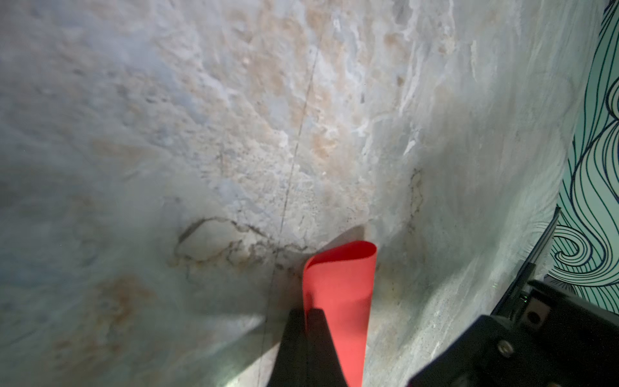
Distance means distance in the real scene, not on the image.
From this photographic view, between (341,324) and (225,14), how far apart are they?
135 mm

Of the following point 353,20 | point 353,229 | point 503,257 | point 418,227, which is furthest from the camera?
point 503,257

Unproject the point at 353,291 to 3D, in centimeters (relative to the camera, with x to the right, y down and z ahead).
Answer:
(2.6, 4.8, 11.7)

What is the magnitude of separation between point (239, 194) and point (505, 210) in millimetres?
308

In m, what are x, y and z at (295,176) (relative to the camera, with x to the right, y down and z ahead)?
(-0.004, -0.007, 0.084)

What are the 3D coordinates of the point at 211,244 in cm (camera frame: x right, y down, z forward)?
(-3.1, 1.4, 7.1)

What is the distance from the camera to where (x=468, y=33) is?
0.13 metres

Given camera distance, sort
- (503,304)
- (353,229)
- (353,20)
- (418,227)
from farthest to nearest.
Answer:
(503,304) > (418,227) > (353,229) > (353,20)

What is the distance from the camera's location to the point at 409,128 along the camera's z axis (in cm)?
11.7

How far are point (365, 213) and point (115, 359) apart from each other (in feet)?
0.34

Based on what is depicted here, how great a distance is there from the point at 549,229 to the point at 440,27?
1.864 feet

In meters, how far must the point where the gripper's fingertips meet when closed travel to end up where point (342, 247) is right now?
0.04

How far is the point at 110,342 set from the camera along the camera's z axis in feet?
0.20

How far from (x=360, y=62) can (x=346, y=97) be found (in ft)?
0.05

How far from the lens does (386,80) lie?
0.10m

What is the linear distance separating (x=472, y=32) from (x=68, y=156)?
0.20m

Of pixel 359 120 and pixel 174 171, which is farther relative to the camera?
pixel 359 120

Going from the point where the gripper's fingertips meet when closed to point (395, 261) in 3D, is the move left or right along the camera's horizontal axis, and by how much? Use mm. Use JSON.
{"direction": "right", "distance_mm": 57}

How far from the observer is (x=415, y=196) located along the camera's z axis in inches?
5.28

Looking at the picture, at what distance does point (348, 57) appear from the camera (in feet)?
0.28

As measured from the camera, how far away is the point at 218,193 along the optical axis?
69mm

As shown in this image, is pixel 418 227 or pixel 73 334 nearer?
pixel 73 334

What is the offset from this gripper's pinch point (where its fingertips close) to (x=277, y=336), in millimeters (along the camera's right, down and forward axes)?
(-13, 6, -1)

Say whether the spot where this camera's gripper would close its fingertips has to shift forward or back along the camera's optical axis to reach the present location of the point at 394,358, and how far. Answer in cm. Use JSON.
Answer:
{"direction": "forward", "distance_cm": 7.1}

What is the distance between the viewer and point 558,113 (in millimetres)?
289

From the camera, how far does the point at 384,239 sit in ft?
0.41

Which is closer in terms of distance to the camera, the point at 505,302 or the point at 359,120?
the point at 359,120
